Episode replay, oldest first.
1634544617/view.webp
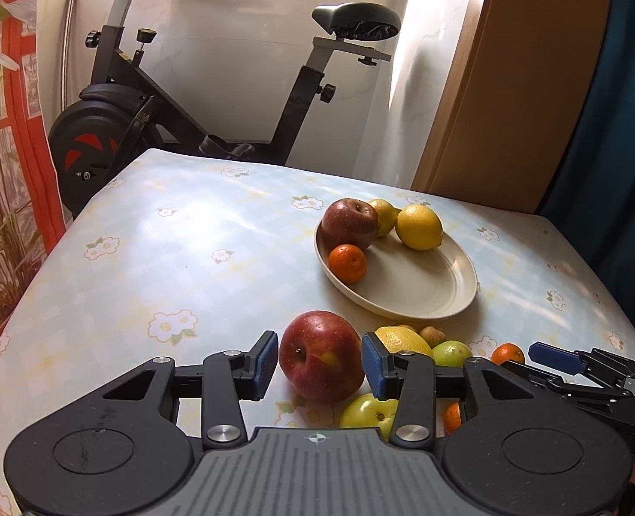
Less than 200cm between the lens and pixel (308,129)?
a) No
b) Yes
b
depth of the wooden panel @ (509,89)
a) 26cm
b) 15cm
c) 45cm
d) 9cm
c
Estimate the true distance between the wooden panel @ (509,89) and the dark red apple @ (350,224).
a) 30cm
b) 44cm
b
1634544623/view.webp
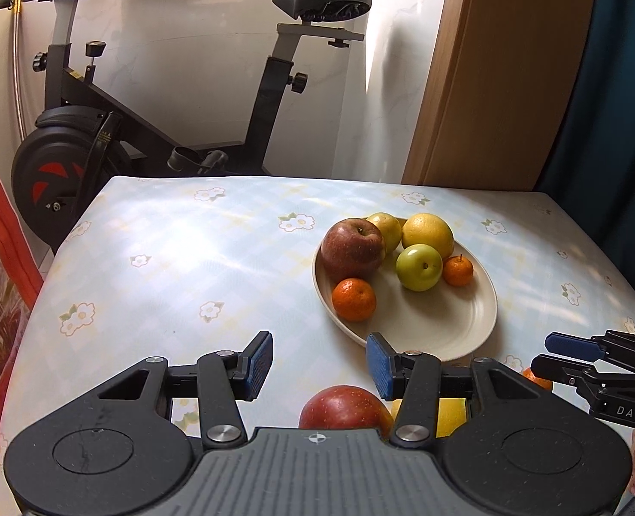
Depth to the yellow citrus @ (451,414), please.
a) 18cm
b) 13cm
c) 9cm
a
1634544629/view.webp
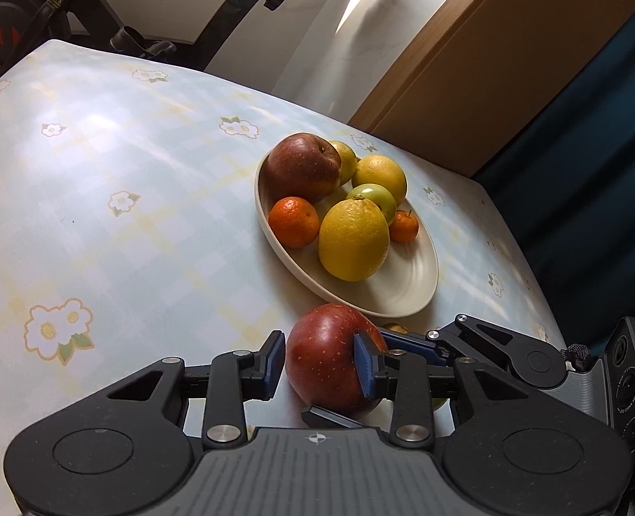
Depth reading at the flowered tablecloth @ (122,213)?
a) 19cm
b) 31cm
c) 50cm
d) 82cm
a
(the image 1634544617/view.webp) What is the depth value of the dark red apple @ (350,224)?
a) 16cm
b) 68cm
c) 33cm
c
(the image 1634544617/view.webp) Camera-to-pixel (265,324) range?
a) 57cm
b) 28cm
b
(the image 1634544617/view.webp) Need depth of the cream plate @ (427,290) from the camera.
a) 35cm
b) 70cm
a
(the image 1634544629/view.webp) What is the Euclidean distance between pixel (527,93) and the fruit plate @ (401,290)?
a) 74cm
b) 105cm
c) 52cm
c
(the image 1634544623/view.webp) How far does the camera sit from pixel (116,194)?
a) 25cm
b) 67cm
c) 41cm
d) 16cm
c
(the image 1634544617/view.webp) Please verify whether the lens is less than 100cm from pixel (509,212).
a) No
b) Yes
b
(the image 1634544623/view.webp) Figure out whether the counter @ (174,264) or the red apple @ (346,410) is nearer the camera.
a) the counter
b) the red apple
b
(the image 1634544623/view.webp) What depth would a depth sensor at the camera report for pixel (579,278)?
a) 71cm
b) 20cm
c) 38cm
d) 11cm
c
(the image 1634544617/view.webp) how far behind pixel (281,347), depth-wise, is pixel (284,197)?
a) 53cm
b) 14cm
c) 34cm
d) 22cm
d
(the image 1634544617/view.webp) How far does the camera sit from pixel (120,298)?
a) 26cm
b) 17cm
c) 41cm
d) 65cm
a
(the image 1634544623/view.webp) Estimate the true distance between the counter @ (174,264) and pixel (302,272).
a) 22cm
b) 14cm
b
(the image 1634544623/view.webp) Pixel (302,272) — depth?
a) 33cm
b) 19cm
a
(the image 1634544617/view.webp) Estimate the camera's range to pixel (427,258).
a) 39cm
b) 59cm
a
